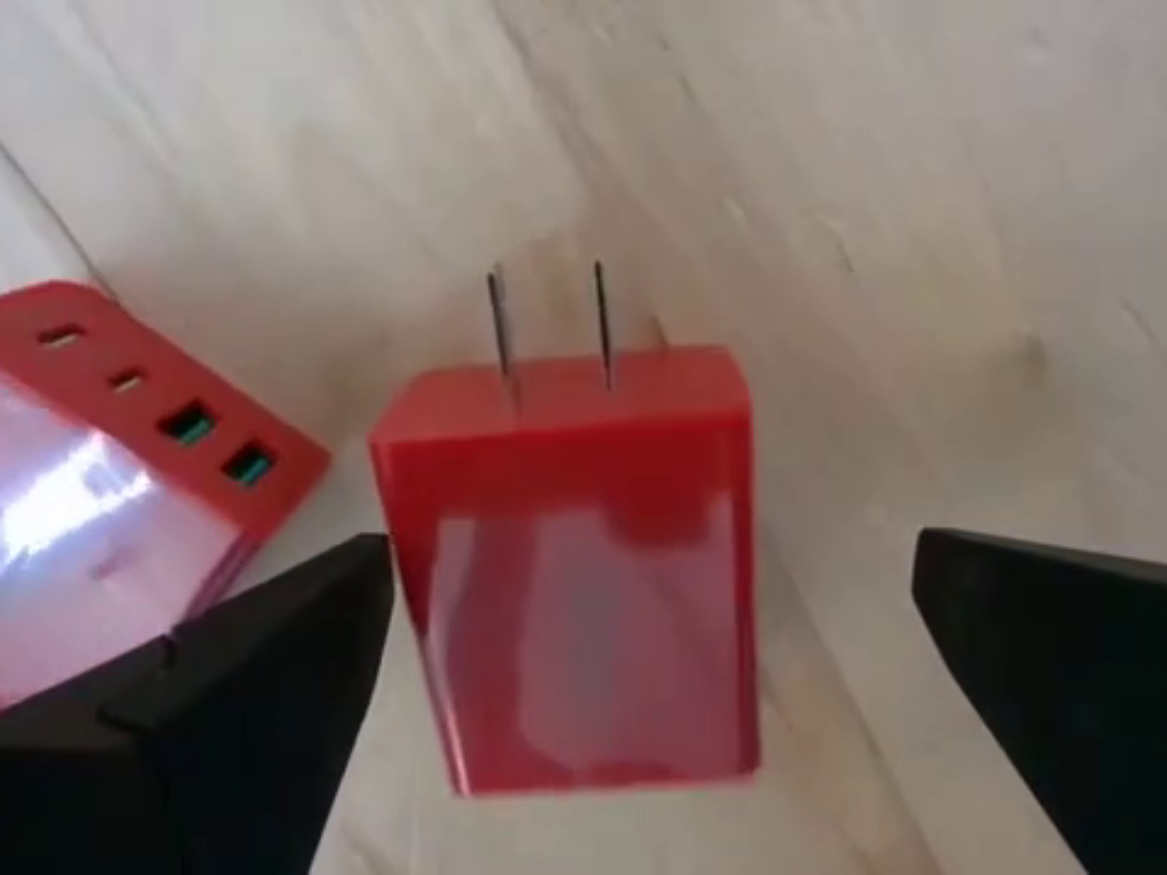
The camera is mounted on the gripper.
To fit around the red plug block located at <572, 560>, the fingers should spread 43 mm.
